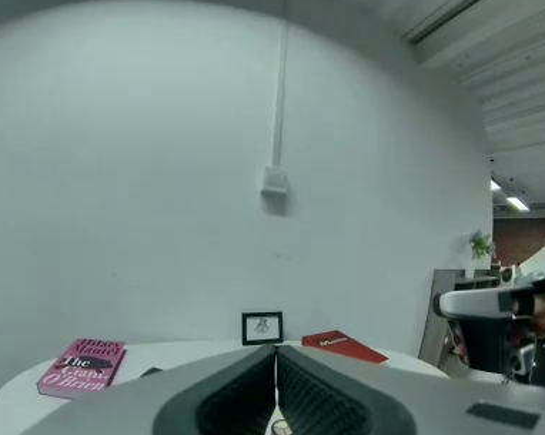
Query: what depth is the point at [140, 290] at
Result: 61.4 cm
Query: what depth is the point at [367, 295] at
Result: 88.2 cm
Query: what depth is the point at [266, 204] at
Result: 77.0 cm
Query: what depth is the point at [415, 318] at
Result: 98.5 cm
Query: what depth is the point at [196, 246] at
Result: 68.5 cm
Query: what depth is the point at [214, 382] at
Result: 6.1 cm
